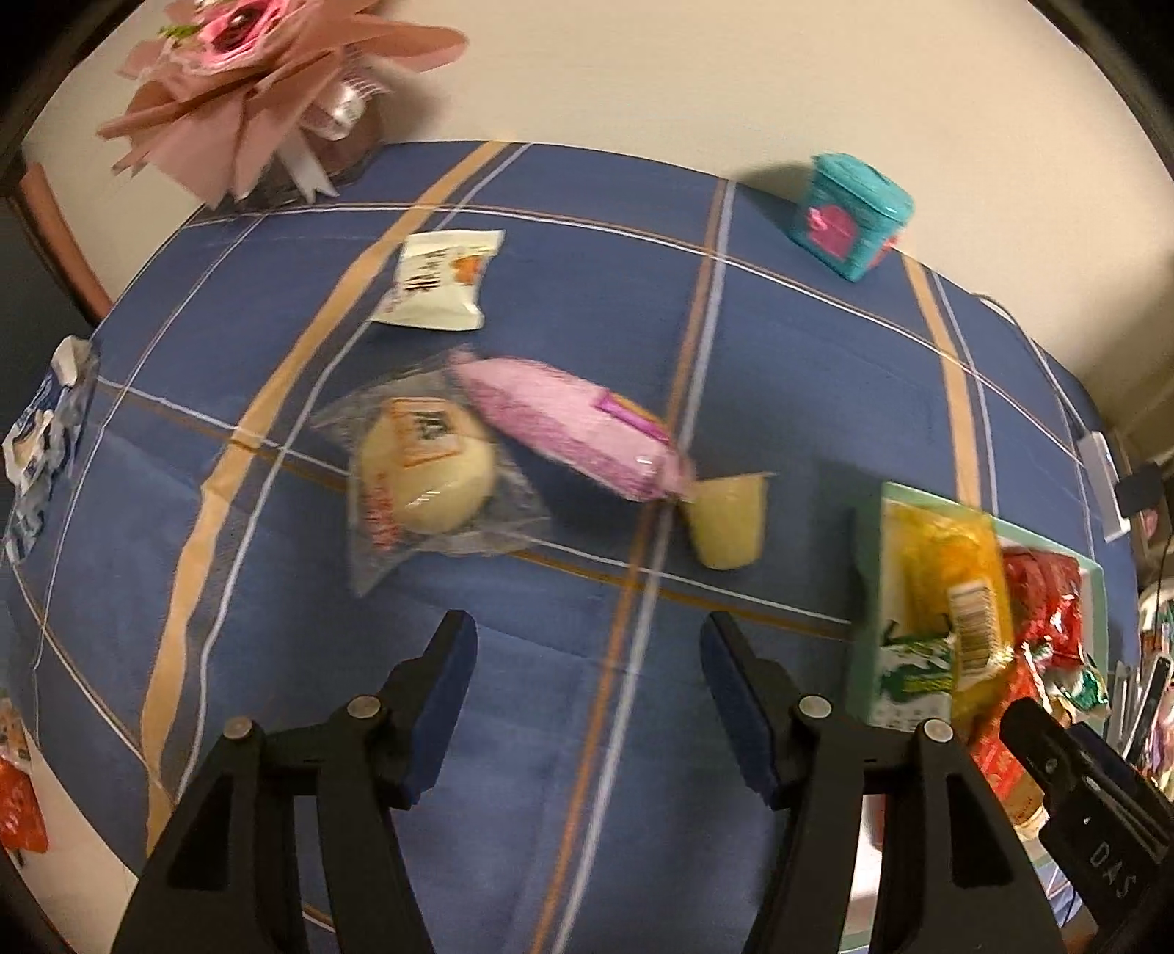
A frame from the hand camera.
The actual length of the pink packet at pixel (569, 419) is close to 103 mm.
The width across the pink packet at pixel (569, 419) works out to 33 mm.
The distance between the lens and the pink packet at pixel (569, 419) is 164 mm.
